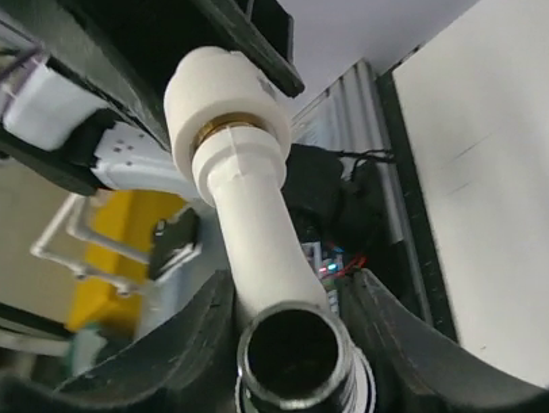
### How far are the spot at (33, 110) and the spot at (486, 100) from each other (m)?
Just about 0.448m.

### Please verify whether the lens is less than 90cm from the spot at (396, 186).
yes

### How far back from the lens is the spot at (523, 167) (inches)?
18.8in.

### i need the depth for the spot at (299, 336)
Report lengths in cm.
Looks like 9.7cm.

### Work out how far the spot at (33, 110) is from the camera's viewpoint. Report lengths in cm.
That's 48.6cm.

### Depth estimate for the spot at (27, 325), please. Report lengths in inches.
Estimated at 86.0in.

